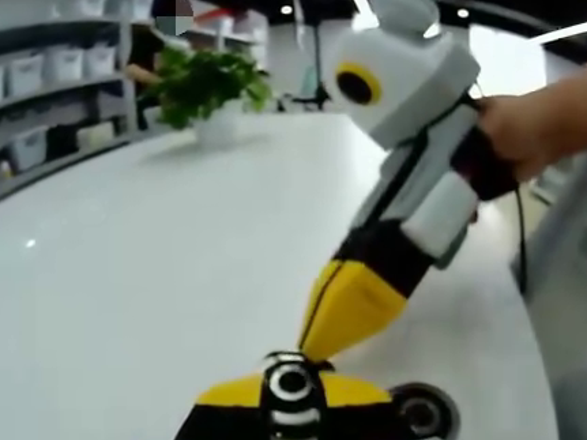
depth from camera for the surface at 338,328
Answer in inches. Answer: 4.2 inches.
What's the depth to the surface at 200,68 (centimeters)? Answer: 62.8 centimeters.
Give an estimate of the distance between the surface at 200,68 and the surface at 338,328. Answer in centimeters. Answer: 71.5 centimeters.
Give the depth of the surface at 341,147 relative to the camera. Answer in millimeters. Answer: 680 millimeters.
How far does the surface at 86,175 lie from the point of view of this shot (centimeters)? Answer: 64.4 centimeters.
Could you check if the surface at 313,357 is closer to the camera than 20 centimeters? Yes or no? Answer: Yes.
